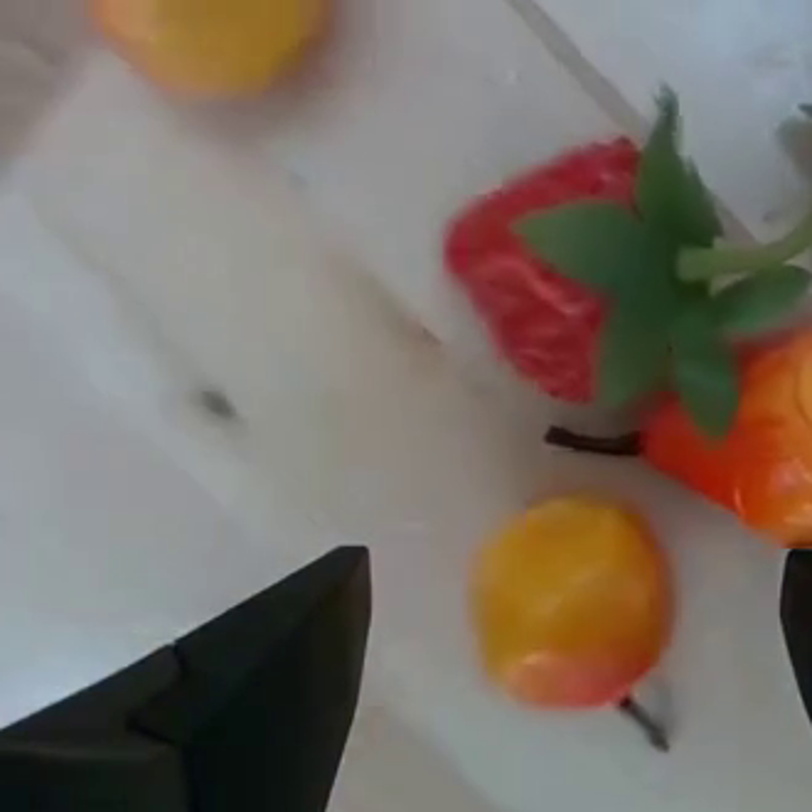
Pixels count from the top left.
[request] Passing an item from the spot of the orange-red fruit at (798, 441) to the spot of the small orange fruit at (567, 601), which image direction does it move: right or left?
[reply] left
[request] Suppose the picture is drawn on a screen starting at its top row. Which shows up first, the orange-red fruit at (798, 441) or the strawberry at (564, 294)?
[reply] the strawberry
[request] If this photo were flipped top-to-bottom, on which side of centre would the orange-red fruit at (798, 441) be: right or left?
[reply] right
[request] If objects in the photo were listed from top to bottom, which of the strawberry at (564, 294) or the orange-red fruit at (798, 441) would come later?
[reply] the orange-red fruit
